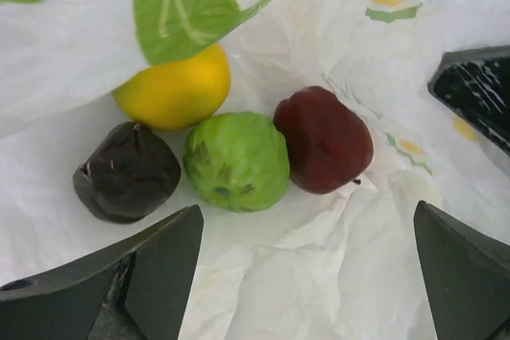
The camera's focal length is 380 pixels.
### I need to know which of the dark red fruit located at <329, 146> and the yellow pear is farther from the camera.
dark red fruit

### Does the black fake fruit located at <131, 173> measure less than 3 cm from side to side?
Nope

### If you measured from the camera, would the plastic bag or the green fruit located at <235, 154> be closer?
green fruit

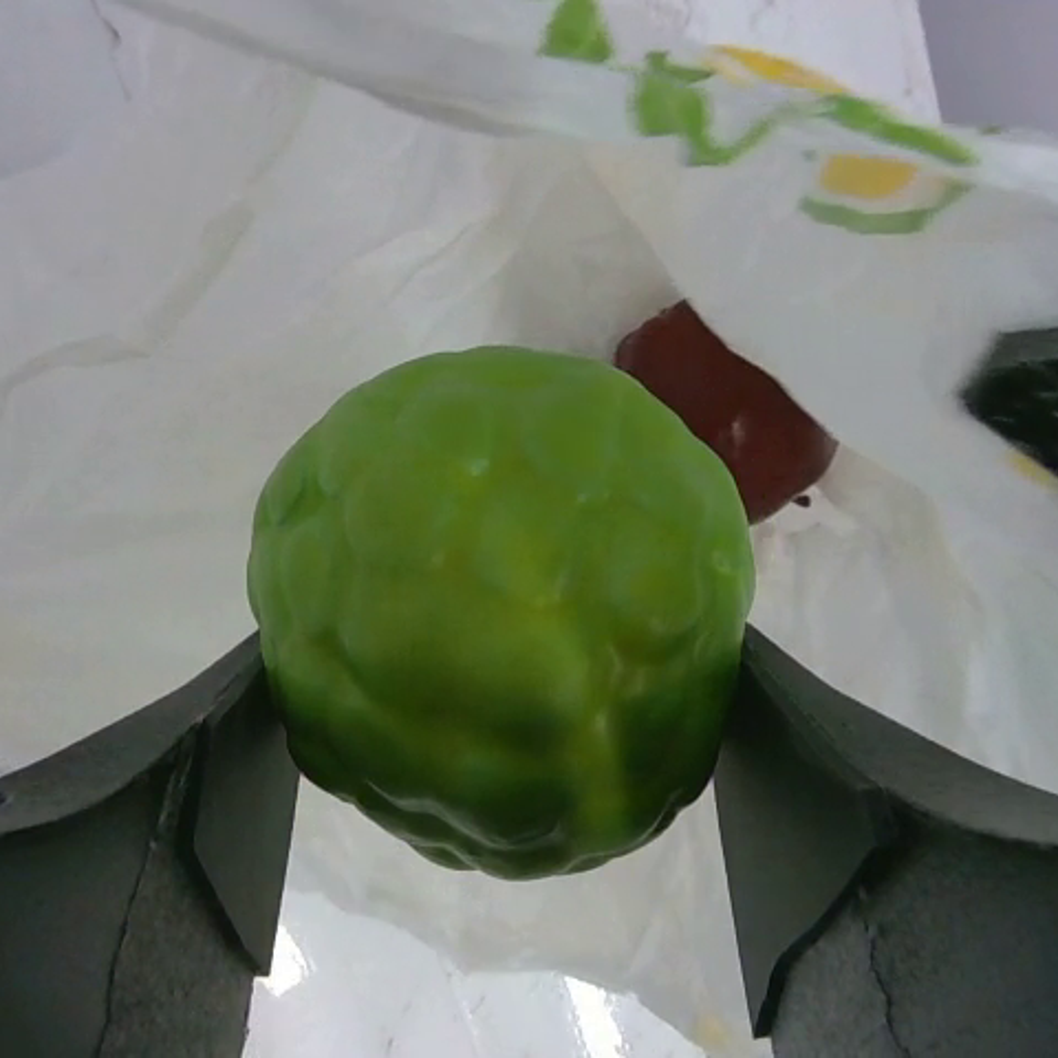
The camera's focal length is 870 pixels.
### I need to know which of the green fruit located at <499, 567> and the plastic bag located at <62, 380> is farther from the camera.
plastic bag

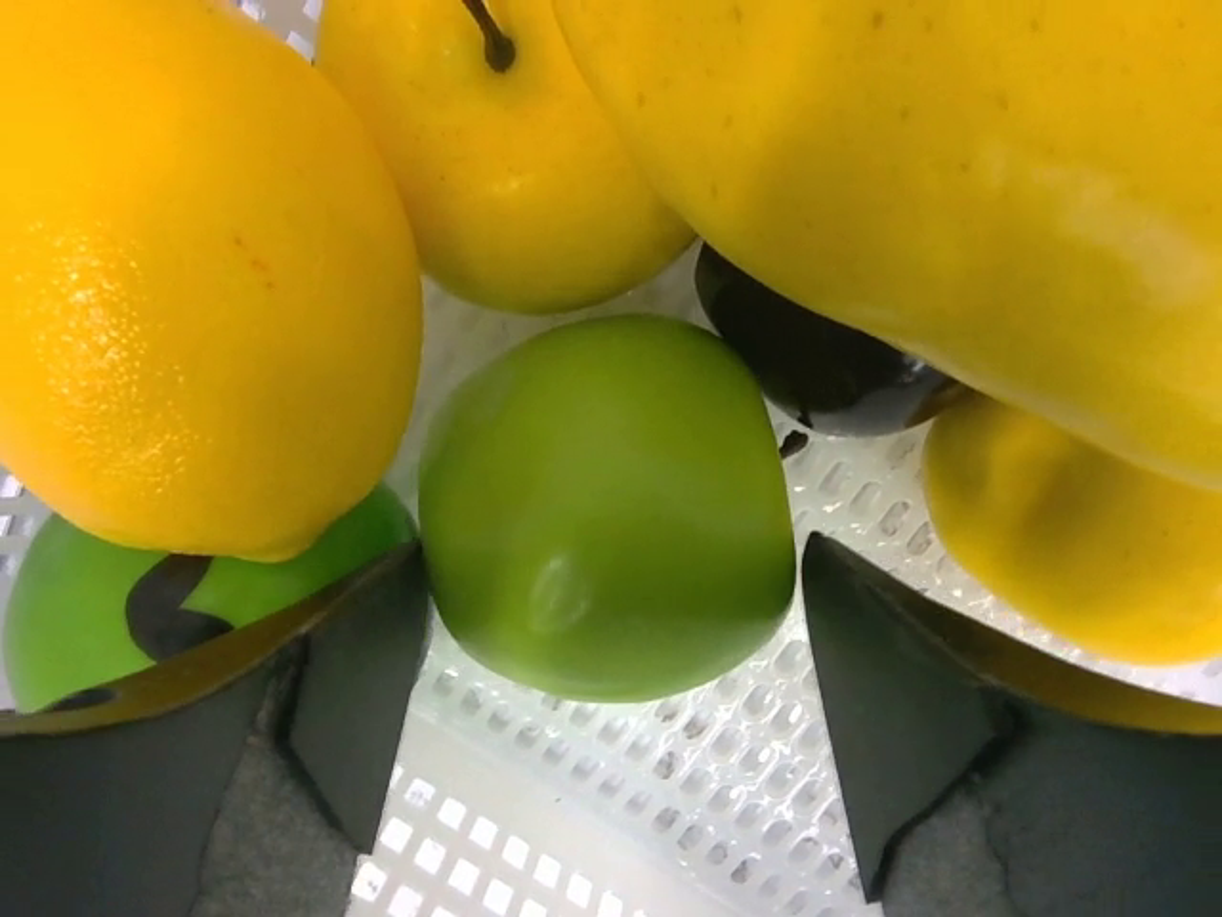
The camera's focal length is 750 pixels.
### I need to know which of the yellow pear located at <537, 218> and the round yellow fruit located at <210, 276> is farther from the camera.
yellow pear

